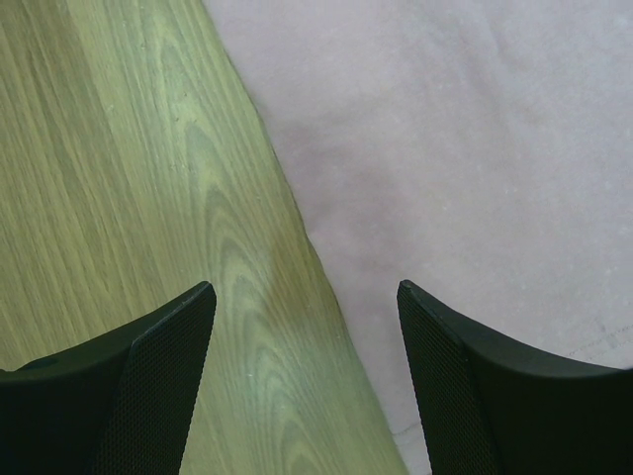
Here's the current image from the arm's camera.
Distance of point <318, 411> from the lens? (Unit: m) 0.217 metres.
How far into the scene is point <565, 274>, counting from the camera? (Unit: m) 0.205 metres.
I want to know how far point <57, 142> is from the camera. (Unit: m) 0.212 metres.
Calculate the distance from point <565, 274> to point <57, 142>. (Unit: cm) 28.5 centimetres.
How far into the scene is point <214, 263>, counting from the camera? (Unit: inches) 8.4 inches.
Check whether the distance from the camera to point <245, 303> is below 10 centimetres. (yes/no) No.
